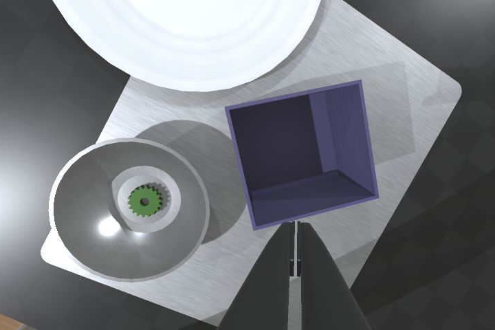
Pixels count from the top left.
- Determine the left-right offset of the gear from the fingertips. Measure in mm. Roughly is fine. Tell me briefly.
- Looks like 134 millimetres to the left.
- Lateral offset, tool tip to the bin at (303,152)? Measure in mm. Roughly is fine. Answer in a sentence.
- It's 6 millimetres to the right.
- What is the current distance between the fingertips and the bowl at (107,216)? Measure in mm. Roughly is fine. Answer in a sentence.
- The bowl at (107,216) is 223 millimetres away.
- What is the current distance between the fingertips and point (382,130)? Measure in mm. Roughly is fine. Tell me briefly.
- 225 millimetres, roughly.
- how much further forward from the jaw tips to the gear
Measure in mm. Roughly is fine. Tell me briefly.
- 141 millimetres from the fingertips.
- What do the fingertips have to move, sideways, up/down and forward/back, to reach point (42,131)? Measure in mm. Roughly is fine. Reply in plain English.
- 212 millimetres to the left, 14 millimetres up and 143 millimetres forward in the hand's frame.
